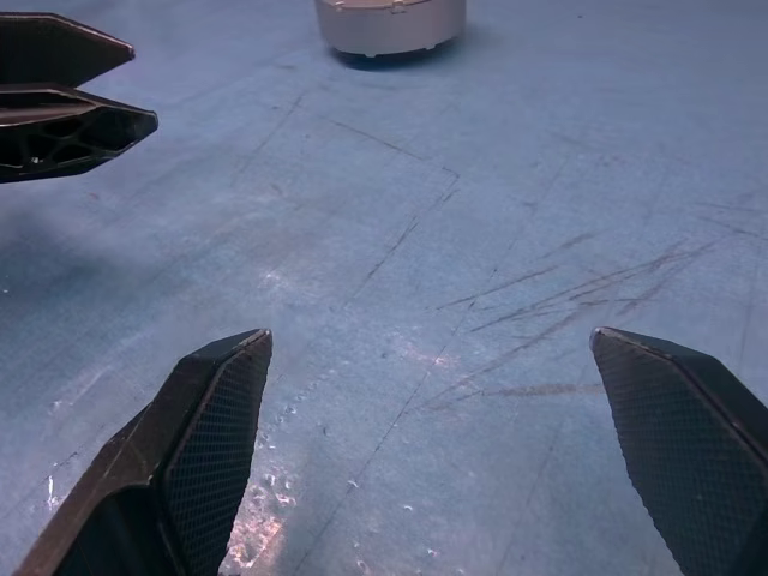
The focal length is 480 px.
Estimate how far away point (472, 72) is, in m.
0.28
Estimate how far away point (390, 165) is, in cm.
21.7
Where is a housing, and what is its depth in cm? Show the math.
Position in the image: (391, 24)
Endpoints: (319, 28), (463, 28)
Span in the image = 463 - 319 = 144 px
Actual span ≈ 8.9 cm
Distance from the camera = focal length × actual span / span in the image = 480 × 8.9 / 144 = 29.7 cm
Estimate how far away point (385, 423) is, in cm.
13.0
